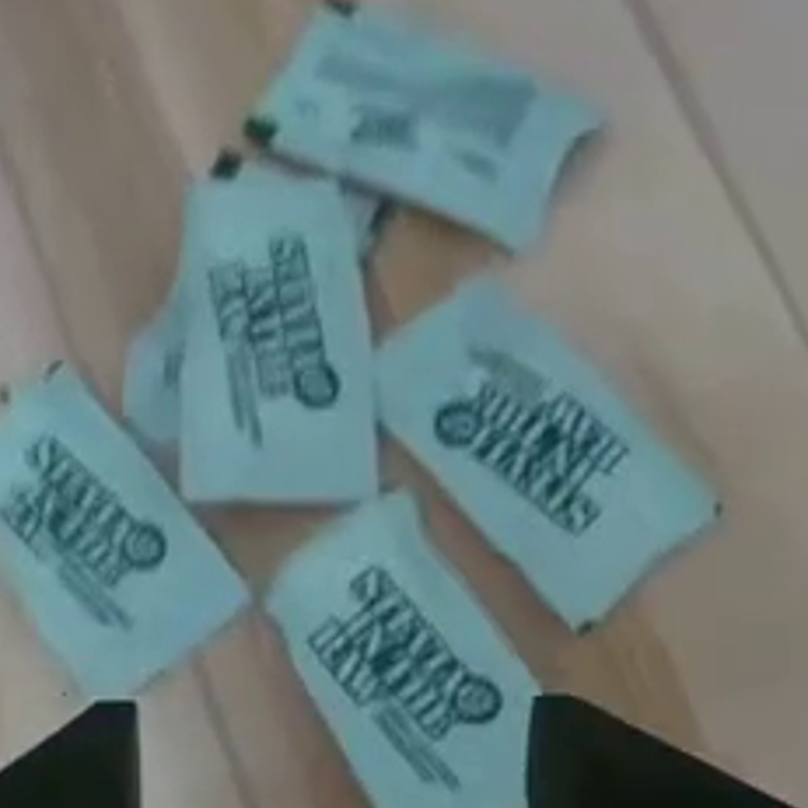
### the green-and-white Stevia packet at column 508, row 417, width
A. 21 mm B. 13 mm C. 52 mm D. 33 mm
D

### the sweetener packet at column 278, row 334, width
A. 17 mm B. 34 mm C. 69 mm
B

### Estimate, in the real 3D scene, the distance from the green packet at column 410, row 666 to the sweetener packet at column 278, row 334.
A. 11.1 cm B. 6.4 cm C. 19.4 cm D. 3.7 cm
B

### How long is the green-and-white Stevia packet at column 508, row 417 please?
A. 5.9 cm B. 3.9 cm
A

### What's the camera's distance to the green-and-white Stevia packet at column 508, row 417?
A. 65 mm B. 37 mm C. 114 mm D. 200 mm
D

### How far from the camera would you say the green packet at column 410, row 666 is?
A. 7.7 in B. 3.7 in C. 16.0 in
A

